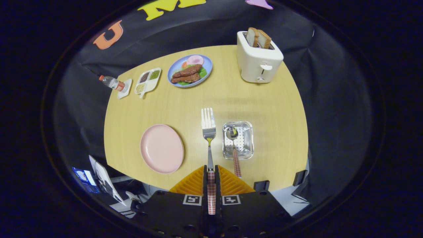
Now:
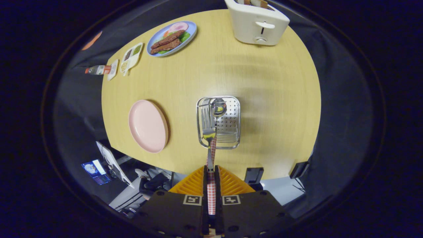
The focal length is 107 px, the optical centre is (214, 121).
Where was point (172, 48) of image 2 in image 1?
[193, 81]
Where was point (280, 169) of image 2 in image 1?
[283, 180]
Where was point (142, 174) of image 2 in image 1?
[134, 197]
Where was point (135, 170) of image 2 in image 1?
[126, 192]
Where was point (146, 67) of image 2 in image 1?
[165, 94]
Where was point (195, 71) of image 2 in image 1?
[211, 105]
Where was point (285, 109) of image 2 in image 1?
[280, 132]
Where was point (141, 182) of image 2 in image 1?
[132, 203]
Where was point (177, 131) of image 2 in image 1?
[192, 155]
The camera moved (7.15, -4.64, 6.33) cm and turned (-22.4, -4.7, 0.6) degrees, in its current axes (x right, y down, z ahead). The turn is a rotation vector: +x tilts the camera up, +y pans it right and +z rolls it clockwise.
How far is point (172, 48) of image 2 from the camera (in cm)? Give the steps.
Match in image 1: (193, 81)
Lens distortion: too large to triangulate
Depth ≈ 22.6 cm
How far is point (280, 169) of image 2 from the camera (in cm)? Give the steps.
Match in image 1: (283, 180)
Lens distortion: too large to triangulate
Depth ≈ 28.1 cm
